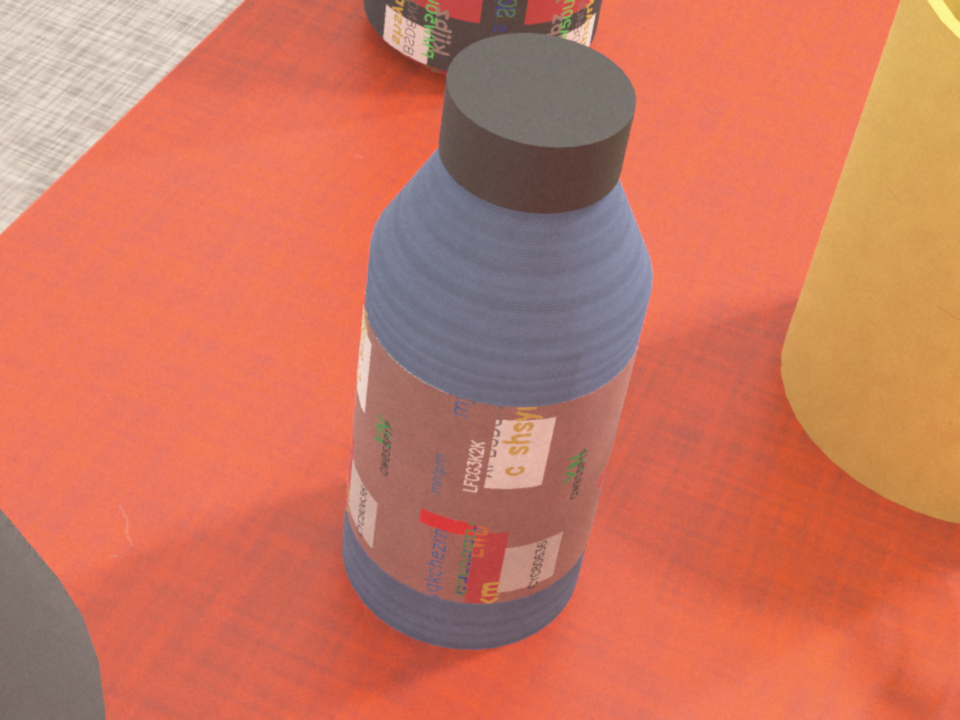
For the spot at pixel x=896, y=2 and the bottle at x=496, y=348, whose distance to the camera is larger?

The spot at pixel x=896, y=2

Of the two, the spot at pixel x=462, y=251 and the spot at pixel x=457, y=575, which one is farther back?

The spot at pixel x=457, y=575

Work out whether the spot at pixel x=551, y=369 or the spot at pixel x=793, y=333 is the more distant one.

The spot at pixel x=793, y=333

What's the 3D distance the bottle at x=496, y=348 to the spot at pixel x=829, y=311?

5 in

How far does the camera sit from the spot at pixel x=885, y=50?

13 in

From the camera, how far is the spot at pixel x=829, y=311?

14 in

